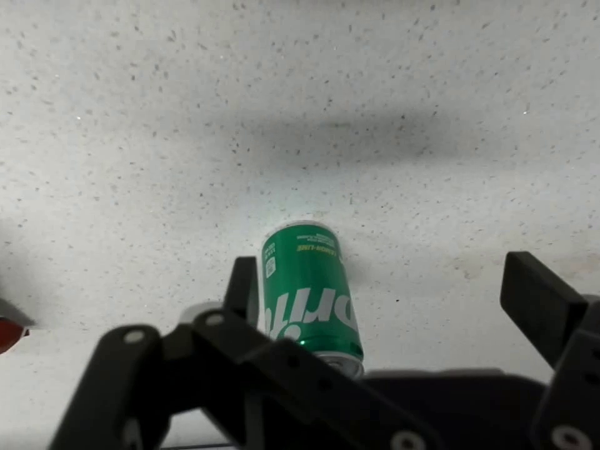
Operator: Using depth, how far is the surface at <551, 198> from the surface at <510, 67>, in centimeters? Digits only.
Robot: 12.0
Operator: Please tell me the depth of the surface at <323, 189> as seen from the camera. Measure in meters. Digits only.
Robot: 0.298
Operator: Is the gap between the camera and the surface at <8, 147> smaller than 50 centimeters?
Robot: Yep.
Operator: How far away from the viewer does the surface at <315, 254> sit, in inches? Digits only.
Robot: 11.6
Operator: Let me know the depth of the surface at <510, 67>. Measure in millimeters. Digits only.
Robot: 251
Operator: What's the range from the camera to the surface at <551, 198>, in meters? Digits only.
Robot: 0.328
